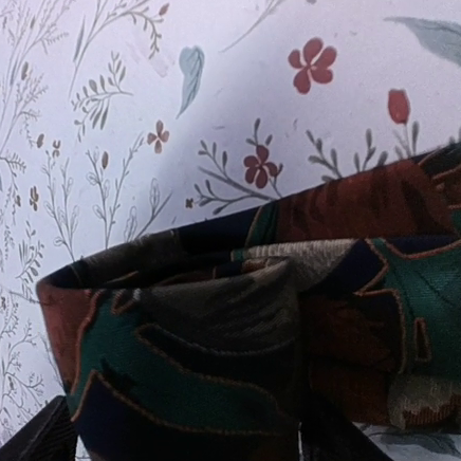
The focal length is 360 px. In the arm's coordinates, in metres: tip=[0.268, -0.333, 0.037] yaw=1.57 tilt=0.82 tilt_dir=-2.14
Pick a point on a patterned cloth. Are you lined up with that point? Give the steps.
Patterned cloth: pixel (368, 292)
Going straight down, the gripper lands at: (251, 379)
Error right in the picture ≈ 0.040 m
Error up in the picture ≈ 0.038 m
Picture right, in the arm's axes = (cos(yaw), sin(yaw)) = (cos(1.57), sin(1.57)) = (0.001, 1.000)
Picture up, in the arm's axes = (-sin(yaw), cos(yaw)) = (-1.000, 0.001)
Move = error right × picture right + error up × picture up = 0.040 × (0.001, 1.000) + 0.038 × (-1.000, 0.001) = (-0.038, 0.040) m
Target = tip + move = (0.268, -0.333) + (-0.038, 0.040) = (0.230, -0.293) m
Length of the move = √((-0.038)² + 0.040²) = 0.055 m
Lined up (within 0.02 m)? 0.055 ≥ 0.02, so no
